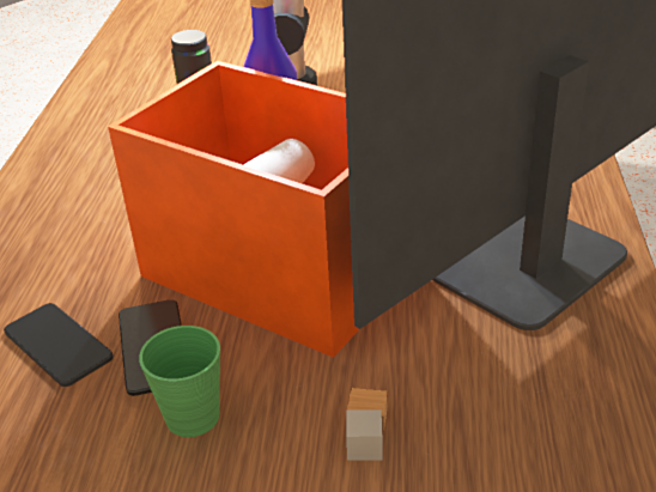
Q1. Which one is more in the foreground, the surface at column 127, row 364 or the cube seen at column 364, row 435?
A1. The cube seen at column 364, row 435

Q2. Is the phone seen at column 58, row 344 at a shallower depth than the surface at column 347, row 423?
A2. Nope

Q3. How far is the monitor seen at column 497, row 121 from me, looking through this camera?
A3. 93.5 cm

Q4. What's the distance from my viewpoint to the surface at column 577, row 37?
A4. 97.9 cm

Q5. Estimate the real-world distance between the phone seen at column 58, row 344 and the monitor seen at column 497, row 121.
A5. 56.4 cm

